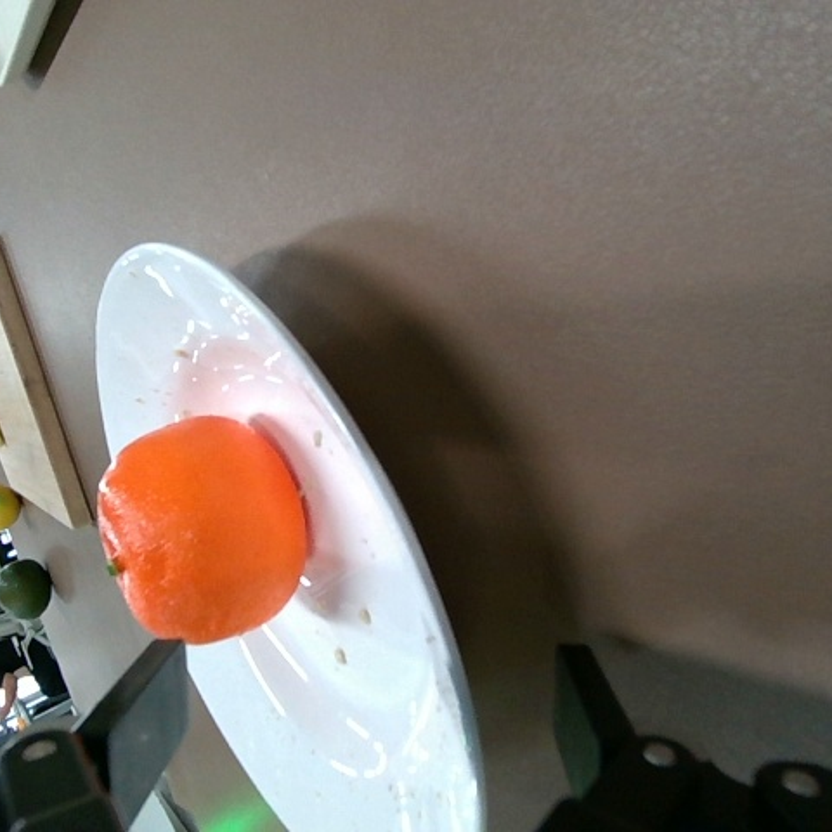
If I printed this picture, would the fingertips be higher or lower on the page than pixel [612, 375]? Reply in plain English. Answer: The fingertips are lower in the picture.
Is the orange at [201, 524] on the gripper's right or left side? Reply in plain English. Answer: My answer: left.
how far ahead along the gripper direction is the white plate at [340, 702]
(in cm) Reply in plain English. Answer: Roughly 7.2 cm.
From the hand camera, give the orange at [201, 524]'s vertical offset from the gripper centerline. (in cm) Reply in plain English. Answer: Should be 2.5 cm up.
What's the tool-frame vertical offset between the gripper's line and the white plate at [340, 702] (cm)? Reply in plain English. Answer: About 5.1 cm down.
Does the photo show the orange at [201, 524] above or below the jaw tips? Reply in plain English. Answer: The orange at [201, 524] appears above the jaw tips in the photo.
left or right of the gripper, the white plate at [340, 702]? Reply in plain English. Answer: Left, no doubt.
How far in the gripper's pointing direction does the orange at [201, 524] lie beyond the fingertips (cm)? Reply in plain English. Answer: About 3.5 cm, forward only.
